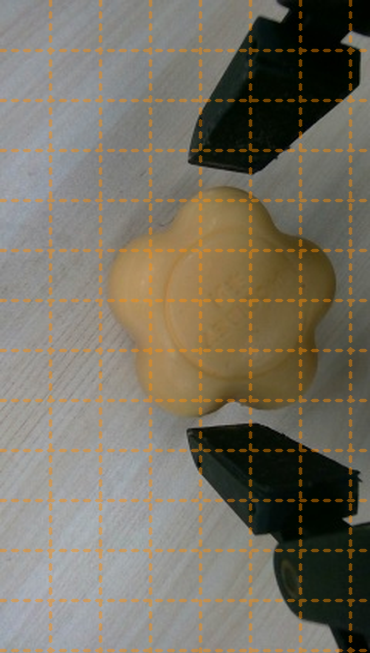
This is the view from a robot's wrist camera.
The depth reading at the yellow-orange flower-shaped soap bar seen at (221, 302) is 9 cm.
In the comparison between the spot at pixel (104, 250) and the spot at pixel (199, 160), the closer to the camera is the spot at pixel (199, 160).
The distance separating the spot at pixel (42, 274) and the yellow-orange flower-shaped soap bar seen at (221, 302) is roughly 6 cm.
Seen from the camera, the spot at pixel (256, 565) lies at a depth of 12 cm.
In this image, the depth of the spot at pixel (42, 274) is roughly 11 cm.
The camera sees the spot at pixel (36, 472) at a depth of 11 cm.
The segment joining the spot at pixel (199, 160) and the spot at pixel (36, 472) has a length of 11 cm.
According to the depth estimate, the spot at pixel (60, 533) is 11 cm from the camera.
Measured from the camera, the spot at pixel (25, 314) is 11 cm away.
